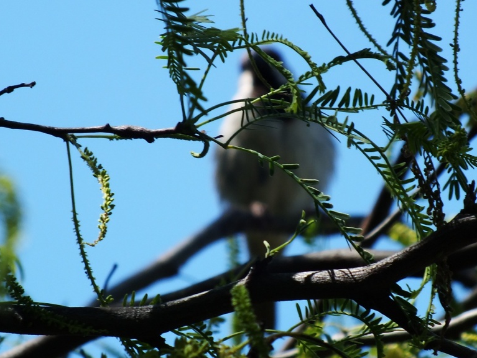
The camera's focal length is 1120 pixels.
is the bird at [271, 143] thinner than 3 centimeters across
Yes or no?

no

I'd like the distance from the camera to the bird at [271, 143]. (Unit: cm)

It's roughly 52.0 centimeters from the lens.

